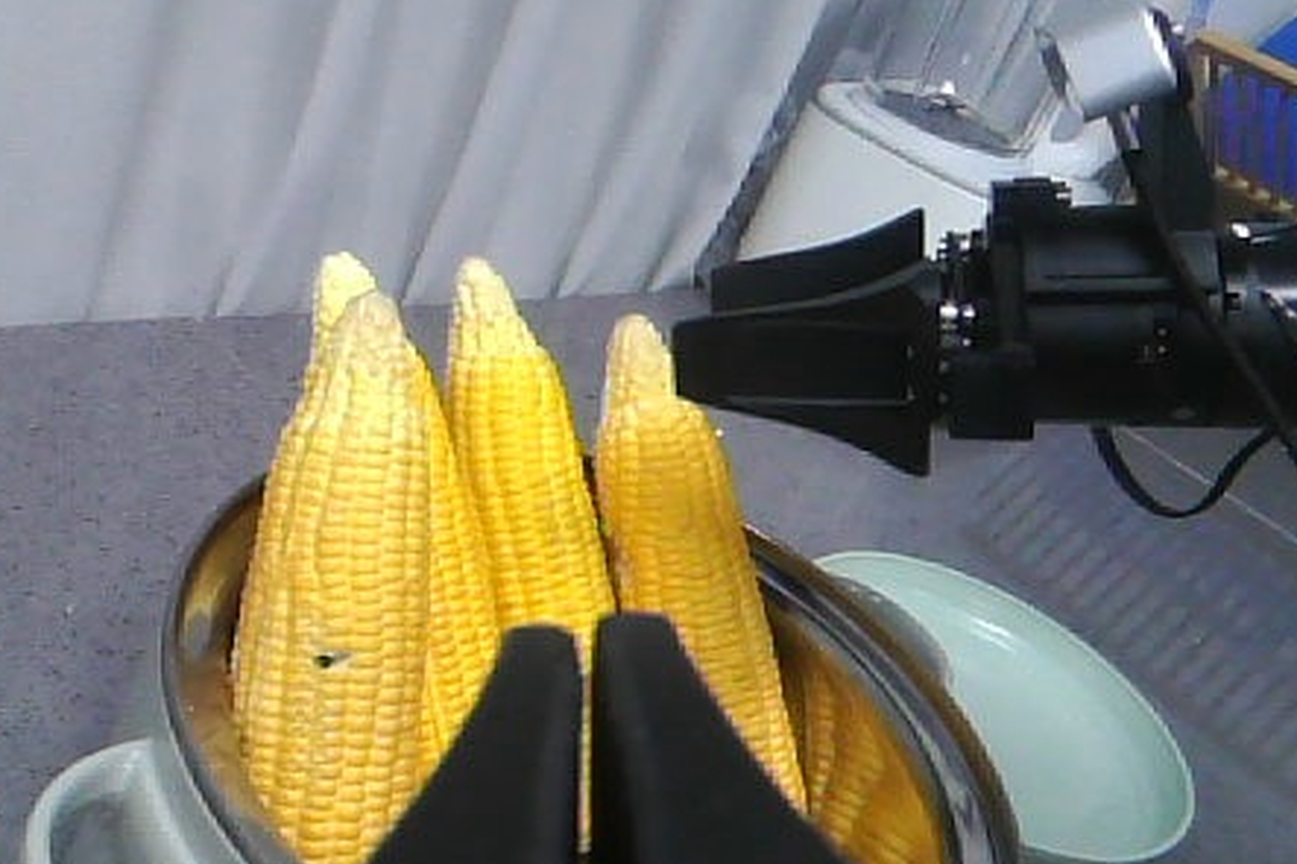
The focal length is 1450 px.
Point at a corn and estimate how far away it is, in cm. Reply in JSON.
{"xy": [663, 475], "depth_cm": 43.8}
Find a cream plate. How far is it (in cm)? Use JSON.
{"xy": [1099, 783], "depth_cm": 68.6}
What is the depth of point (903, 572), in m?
0.767
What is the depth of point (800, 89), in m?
0.997
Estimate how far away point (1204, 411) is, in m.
0.356
